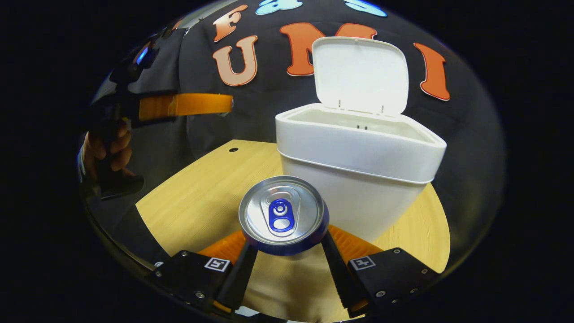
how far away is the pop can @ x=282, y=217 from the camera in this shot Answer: The depth at the pop can @ x=282, y=217 is 94 millimetres.
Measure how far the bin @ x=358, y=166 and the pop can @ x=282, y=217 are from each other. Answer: Taking depth into account, the bin @ x=358, y=166 and the pop can @ x=282, y=217 are 82 millimetres apart.
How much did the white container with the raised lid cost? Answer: Can't tell from the photo
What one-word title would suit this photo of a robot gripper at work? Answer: Grasping
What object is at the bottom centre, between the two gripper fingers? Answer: Can
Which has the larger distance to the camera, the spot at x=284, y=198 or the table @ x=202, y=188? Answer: Between the table @ x=202, y=188 and the spot at x=284, y=198, the one that lies farther from the camera is the table @ x=202, y=188.
